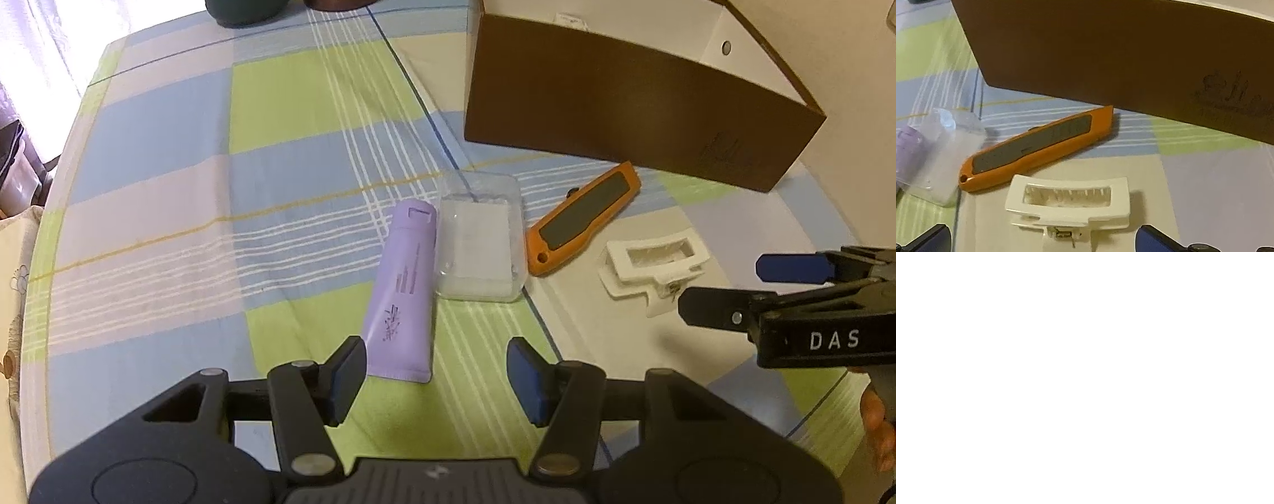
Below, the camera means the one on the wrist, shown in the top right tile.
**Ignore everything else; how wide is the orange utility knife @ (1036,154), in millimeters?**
roughly 33 mm

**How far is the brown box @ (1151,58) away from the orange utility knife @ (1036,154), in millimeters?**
~117 mm

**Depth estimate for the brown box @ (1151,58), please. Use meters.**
That's 0.222 m.

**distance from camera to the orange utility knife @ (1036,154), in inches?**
The depth is 10.0 in.

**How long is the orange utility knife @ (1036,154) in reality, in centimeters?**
Roughly 14.2 cm.

